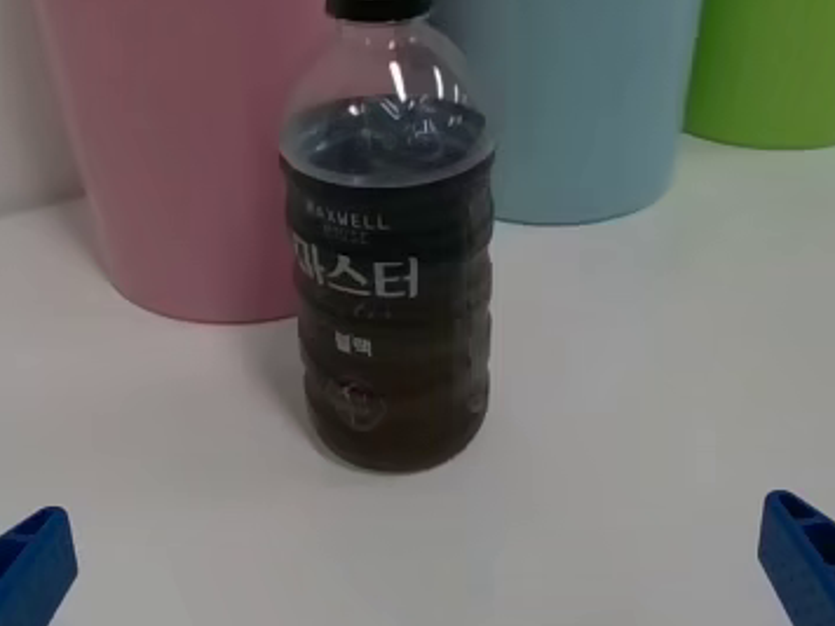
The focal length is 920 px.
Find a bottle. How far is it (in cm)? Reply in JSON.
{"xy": [388, 212], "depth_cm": 27.0}
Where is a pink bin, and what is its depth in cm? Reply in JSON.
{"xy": [172, 5], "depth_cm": 32.9}
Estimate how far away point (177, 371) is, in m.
0.385
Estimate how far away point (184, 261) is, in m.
0.395
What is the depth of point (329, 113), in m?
0.270
